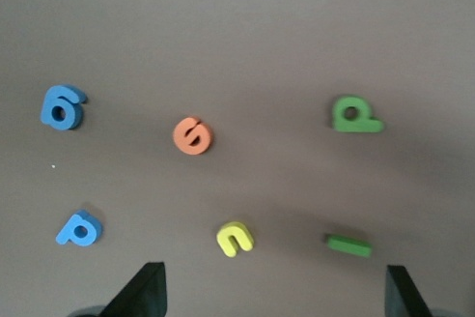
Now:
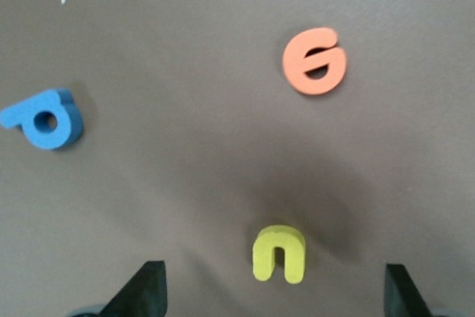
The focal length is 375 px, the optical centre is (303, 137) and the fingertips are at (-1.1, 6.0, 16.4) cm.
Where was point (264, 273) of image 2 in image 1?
[231, 252]
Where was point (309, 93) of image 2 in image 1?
[197, 154]
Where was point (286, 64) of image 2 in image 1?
[178, 145]
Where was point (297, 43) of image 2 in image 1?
[177, 132]
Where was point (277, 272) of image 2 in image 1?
[240, 248]
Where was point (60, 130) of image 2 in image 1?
[90, 232]
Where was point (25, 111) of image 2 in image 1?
[68, 231]
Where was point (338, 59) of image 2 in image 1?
[202, 130]
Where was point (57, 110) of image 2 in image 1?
[83, 223]
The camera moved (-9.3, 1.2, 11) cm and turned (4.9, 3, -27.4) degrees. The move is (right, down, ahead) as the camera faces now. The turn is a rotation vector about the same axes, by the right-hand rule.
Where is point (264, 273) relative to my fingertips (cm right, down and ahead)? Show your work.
In image 1: (231, 252)
Lens distortion: small
Corrected for the turn = (231, 252) rotated by (-4.9, -3, 27.4) degrees = (154, 236)
Shift in x = 154 - 264 = -110 px
Pixels from centre = 154 - 303 = -149 px
Depth = (focal length × move right - pixels from centre × move ahead) / shift = (375 × (-9.3) - (-149) × 11) / (-110) = (-3487.5 - (-1639)) / (-110) = -1848.5 / (-110) = 16.8 cm
Right of the camera = (x - centre x) × depth / focal length = (264 - 303) × 16.8 / 375 = -1.7 cm
Down from the camera = (y - centre y) × depth / focal length = (273 - 137) × 16.8 / 375 = 6.1 cm
Offset = (right, down, depth) - fingertips = (-1.7, 6.1, 16.8) - (-1.1, 6.0, 16.4) = (-0.6, 0.1, 0.4) cm
Between the fingers? yes
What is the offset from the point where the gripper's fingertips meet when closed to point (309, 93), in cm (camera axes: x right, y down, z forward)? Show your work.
In image 1: (197, 154)
Lens distortion: small
Corrected for the turn = (197, 154) rotated by (-4.9, -3, 27.4) degrees = (173, 129)
Shift in x = 173 - 309 = -136 px
Pixels from centre = 173 - 303 = -130 px
Depth = (focal length × move right - pixels from centre × move ahead) / shift = (375 × (-9.3) - (-130) × 11) / (-136) = (-3487.5 - (-1430)) / (-136) = -2057.5 / (-136) = 15.1 cm
Right of the camera = (x - centre x) × depth / focal length = (309 - 303) × 15.1 / 375 = 0.2 cm
Down from the camera = (y - centre y) × depth / focal length = (93 - 137) × 15.1 / 375 = -1.8 cm
Offset = (right, down, depth) - fingertips = (0.2, -1.8, 15.1) - (-1.1, 6.0, 16.4) = (1.3, -7.8, -1.3) cm
Between the fingers? no
